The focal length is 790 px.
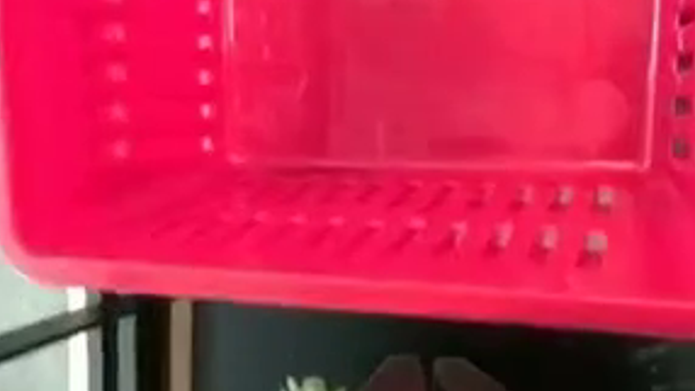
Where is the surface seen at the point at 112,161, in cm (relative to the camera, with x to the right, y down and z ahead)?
(-4.1, -0.6, 14.0)

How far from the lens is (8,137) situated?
0.12 meters

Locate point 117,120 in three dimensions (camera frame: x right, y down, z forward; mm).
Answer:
(-41, -13, 142)

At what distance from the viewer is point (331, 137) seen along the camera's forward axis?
16.3 cm

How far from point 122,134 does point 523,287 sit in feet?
0.27

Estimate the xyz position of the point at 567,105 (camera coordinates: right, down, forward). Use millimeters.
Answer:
(41, -17, 147)

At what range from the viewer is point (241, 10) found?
0.17 metres

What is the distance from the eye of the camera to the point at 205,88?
0.16 meters

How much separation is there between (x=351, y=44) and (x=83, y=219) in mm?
65

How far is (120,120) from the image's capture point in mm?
142

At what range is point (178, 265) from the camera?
4.37 inches

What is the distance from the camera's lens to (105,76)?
0.14 m

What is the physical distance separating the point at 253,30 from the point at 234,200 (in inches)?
1.78

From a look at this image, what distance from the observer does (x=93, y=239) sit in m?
0.12

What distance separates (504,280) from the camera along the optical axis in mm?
97

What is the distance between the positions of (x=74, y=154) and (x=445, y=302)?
70mm
